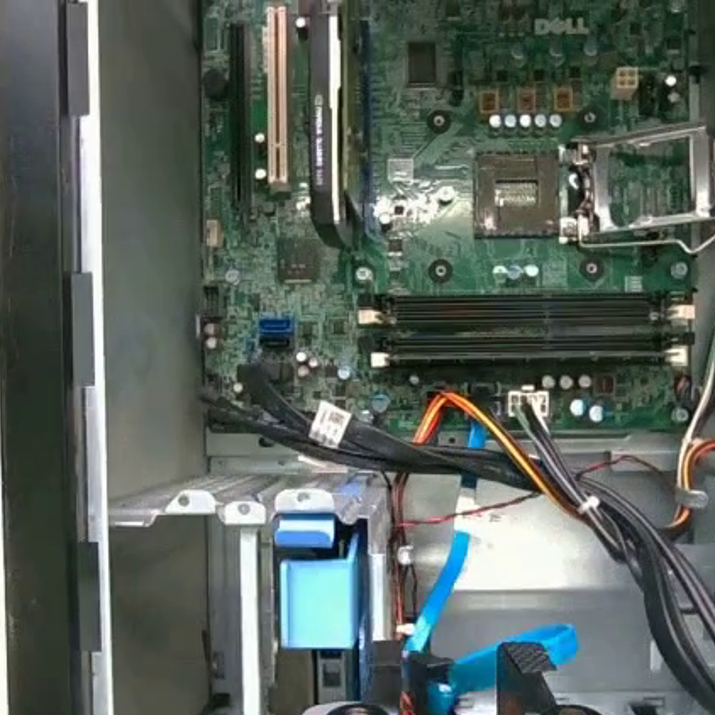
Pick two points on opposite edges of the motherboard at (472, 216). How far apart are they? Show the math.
True size ≈ 24.4 cm
Opposite edges: (204, 216), (710, 216)
Apparent size = 710 − 204 = 506 px
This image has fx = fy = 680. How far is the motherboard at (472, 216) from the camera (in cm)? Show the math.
Depth = focal length × true size ÷ apparent size = 680 × 24.4 ÷ 506 = 32.8 cm
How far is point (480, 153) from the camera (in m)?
0.332
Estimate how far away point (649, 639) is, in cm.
35.2
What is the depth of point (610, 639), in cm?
35.4
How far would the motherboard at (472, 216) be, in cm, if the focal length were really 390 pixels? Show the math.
Depth = focal length × true size ÷ apparent size = 390 × 24.4 ÷ 506 = 18.8 cm
